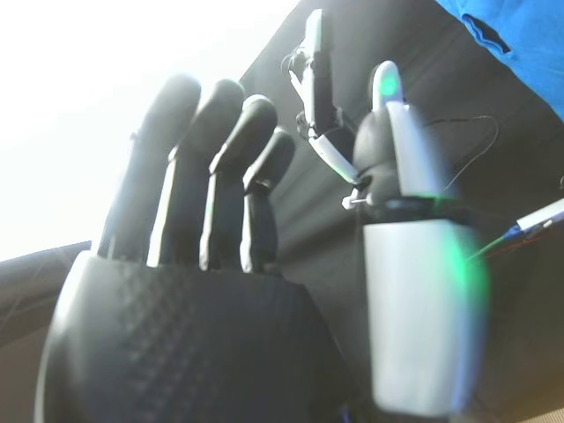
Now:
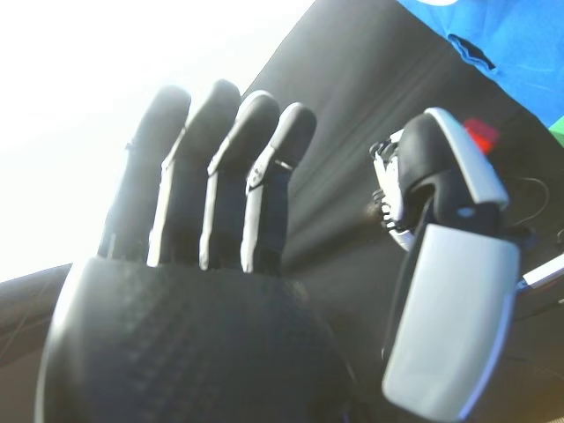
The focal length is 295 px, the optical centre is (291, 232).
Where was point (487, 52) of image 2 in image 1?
[502, 33]
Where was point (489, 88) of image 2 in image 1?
[498, 76]
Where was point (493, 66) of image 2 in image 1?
[508, 49]
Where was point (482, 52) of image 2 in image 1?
[497, 33]
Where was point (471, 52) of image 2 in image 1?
[486, 34]
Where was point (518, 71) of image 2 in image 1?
[535, 55]
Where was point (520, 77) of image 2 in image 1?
[536, 62]
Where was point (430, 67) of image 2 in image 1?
[438, 52]
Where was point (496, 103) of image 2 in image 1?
[505, 92]
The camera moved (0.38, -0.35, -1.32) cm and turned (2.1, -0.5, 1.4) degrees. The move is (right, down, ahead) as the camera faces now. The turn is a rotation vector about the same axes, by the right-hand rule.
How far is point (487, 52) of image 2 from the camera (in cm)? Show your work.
Match in image 1: (502, 33)
Lens distortion: too large to triangulate
Depth ≈ 33.5 cm
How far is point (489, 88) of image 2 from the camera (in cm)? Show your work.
Match in image 1: (498, 76)
Lens distortion: too large to triangulate
Depth ≈ 60.8 cm
